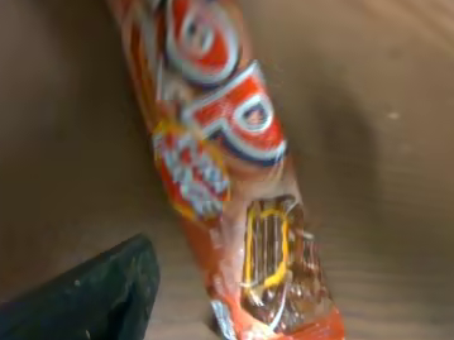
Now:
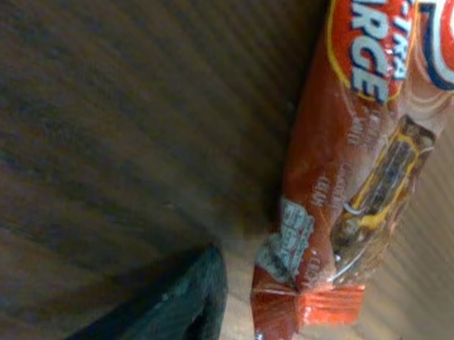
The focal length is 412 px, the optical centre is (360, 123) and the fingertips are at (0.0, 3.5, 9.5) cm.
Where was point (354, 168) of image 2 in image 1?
[230, 259]
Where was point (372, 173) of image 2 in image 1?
[248, 253]
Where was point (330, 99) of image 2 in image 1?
[194, 229]
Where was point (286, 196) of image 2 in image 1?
[207, 300]
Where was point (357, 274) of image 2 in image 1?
[298, 314]
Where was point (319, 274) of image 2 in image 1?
[251, 335]
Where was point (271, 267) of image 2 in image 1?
out of view
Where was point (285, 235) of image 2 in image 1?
[220, 324]
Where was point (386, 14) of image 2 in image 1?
[183, 165]
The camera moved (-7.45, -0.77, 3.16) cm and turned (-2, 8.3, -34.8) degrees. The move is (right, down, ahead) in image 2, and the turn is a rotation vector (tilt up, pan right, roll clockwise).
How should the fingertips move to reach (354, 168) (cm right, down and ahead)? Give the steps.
Same point in image 1: (230, 259)
Lens distortion: small
With the camera's turn undone = (230, 259) rotated by (2, -8.3, 34.8) degrees = (110, 130)
Disparity in x = 110 − 354 = -244 px
Pixels from centre = 110 − 360 = -250 px
Depth = (focal length × move right − pixels from centre × move ahead) / disparity = (412 × (-7.45) − (-250) × 3.16) / (-244) = (-3069.4 − (-790)) / (-244) = -2279.4 / (-244) = 9.3 cm
Right of the camera = (x − centre x) × depth / focal length = (354 − 360) × 9.3 / 412 = -0.1 cm
Down from the camera = (y − centre y) × depth / focal length = (168 − 123) × 9.3 / 412 = 1.0 cm
From the fingertips = (right, down, depth) − fingertips = (-0.1, 1.0, 9.3) − (0.0, 3.5, 9.5) = (-0.1, -2.5, -0.2) cm
Would the fingertips close on that exact spot? no
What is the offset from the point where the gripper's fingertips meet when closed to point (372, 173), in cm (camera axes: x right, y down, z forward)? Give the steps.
Same point in image 1: (248, 253)
Lens distortion: small
With the camera's turn undone = (248, 253) rotated by (2, -8.3, 34.8) degrees = (131, 136)
Disparity in x = 131 − 372 = -241 px
Pixels from centre = 131 − 360 = -229 px
Depth = (focal length × move right − pixels from centre × move ahead) / disparity = (412 × (-7.45) − (-229) × 3.16) / (-241) = (-3069.4 − (-723.64)) / (-241) = -2345.76 / (-241) = 9.7 cm
Right of the camera = (x − centre x) × depth / focal length = (372 − 360) × 9.7 / 412 = 0.3 cm
Down from the camera = (y − centre y) × depth / focal length = (173 − 123) × 9.7 / 412 = 1.2 cm
From the fingertips = (right, down, depth) − fingertips = (0.3, 1.2, 9.7) − (0.0, 3.5, 9.5) = (0.3, -2.3, 0.2) cm
Would the fingertips close on that exact spot? no
